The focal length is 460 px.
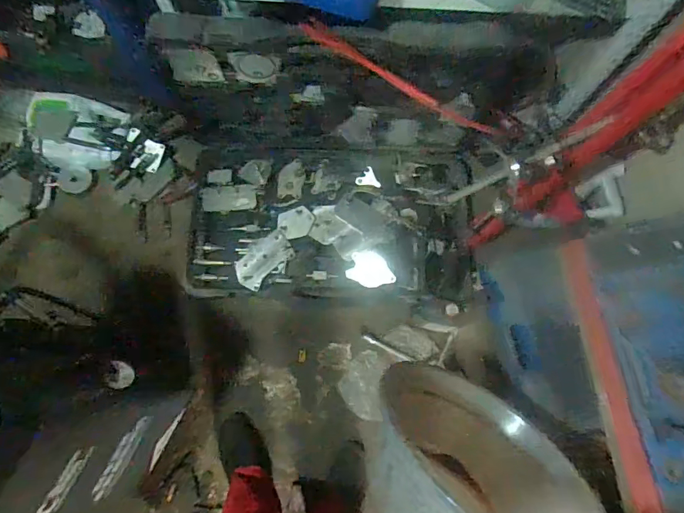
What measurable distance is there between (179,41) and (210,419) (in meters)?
0.956

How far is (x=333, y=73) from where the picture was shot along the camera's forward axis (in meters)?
1.131

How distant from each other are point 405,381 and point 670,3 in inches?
37.35

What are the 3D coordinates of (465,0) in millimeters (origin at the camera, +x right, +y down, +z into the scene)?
(257, -530, 957)

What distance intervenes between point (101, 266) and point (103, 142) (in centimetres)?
37.3

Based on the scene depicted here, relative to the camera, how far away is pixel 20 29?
125.4cm

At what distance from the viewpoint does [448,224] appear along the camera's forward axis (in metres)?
1.399

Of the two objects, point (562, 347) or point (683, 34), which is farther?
point (562, 347)

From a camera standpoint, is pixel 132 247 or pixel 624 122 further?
pixel 132 247

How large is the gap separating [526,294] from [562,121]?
50.7cm

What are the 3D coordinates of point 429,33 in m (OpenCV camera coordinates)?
(0.192, -0.488, 1.011)

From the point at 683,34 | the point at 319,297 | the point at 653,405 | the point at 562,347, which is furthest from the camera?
the point at 319,297

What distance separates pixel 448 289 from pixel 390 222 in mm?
254

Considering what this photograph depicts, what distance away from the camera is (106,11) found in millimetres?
1287

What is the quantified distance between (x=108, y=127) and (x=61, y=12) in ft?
1.026

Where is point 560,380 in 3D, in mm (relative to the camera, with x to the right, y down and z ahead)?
(553, 314, 1169)

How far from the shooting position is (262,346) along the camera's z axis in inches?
51.43

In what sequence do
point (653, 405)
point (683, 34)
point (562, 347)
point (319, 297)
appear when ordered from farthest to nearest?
point (319, 297) > point (562, 347) > point (683, 34) > point (653, 405)

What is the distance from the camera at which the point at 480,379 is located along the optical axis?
129.2 cm

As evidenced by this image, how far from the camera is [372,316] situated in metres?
1.308

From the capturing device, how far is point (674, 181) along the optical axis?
114.0 centimetres

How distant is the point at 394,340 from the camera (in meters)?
1.314

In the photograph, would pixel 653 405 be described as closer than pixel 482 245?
Yes
